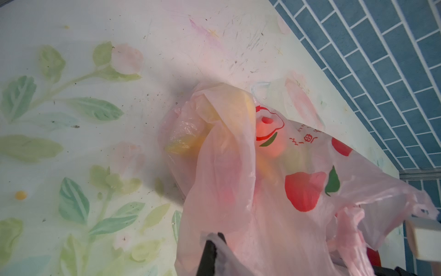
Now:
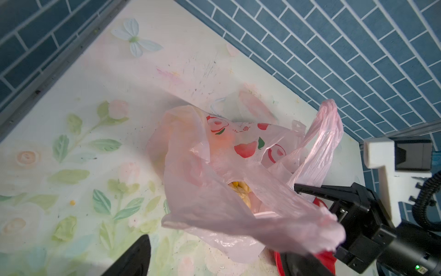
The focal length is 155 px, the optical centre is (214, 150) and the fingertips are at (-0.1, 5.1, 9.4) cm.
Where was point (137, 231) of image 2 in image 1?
[126, 257]
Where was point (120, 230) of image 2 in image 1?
[98, 253]
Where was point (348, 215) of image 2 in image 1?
out of view
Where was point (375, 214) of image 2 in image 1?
out of view
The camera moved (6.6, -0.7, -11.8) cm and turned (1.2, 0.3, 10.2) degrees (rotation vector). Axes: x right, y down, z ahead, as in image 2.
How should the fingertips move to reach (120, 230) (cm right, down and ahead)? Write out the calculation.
Match in image 1: (98, 253)
Lens distortion: small
Without the rotation = (98, 253) rotated by (-1.2, -0.3, -10.2) degrees = (116, 278)
Shift in y = 278 - 230 = 48 px
Pixels from centre = 278 - 150 = 128 px
Depth = (focal length × move down - pixels from centre × move ahead) / shift = (155 × (-0.7) - 128 × (-11.8)) / 48 = (-108.5 - (-1510.4)) / 48 = 1401.9 / 48 = 29.2 cm
Right of the camera ≈ -17.7 cm
Down from the camera ≈ 13.9 cm
Offset = (right, down, depth) - fingertips = (-17.7, 13.9, 29.2) - (-0.1, 5.1, 9.4) = (-17.6, 8.8, 19.8) cm
Is that point where the fingertips would close? no
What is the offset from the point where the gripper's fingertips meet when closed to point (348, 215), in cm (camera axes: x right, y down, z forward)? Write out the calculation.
Match in image 1: out of view, so can't triangulate
Estimated depth ≈ 18.7 cm
Right of the camera ≈ 16.3 cm
Down from the camera ≈ 7.2 cm
Offset = (right, down, depth) - fingertips = (16.3, 7.2, 18.7) - (-0.1, 5.1, 9.4) = (16.4, 2.1, 9.3) cm
Is that point where the fingertips would close? no
